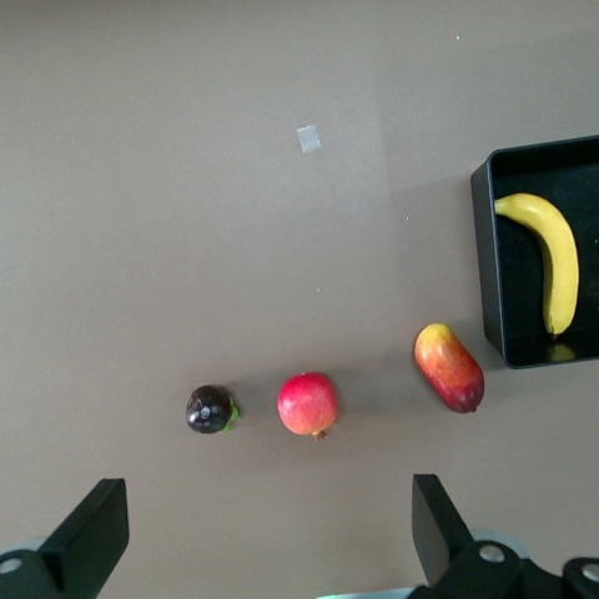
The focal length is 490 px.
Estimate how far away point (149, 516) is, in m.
0.70
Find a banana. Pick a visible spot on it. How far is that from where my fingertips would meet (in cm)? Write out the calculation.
Where the fingertips would meet: pixel (273, 487), depth ≈ 16.4 cm
Banana: pixel (530, 211), depth ≈ 57.5 cm
Forward = object depth − fingertip depth = 57.5 − 16.4 = 41.1 cm
Right of the fingertips ≈ 28.2 cm
Down from the fingertips ≈ -17.4 cm
Total distance = √(forward² + right² + down²) = √(41.1² + 28.2² + (-17.4)²) = 52.8 cm
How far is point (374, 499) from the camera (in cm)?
67.4
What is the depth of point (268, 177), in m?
0.62
